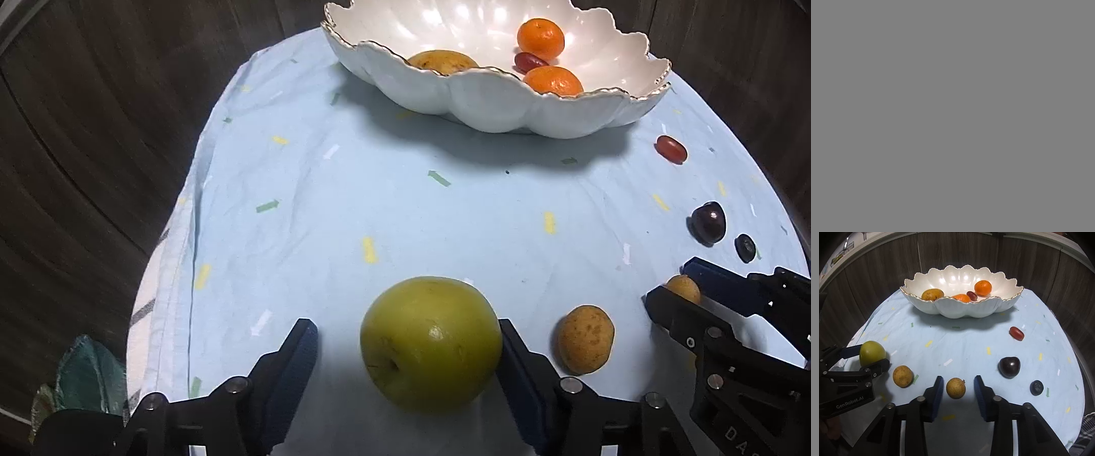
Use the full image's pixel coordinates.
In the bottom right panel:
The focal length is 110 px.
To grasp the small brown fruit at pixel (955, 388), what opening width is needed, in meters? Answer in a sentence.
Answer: Width-wise, the small brown fruit at pixel (955, 388) comes in at 0.021 m.
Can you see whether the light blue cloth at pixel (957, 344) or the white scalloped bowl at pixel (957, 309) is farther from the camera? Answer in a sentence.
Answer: Looking at the light blue cloth at pixel (957, 344) and the white scalloped bowl at pixel (957, 309), the one further back is the light blue cloth.
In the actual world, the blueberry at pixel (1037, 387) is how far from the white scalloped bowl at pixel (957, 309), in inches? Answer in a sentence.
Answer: Going straight from the blueberry at pixel (1037, 387) to the white scalloped bowl at pixel (957, 309) covers 6.0 in.
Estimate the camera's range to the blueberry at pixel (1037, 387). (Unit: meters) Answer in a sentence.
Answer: From the lens, the blueberry at pixel (1037, 387) is about 0.106 m away.
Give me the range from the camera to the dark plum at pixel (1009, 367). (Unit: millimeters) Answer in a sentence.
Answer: From the viewpoint of this photo, the dark plum at pixel (1009, 367) is 119 mm away.
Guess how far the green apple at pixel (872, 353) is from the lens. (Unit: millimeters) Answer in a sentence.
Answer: Seen from the camera, the green apple at pixel (872, 353) lies at a depth of 109 mm.
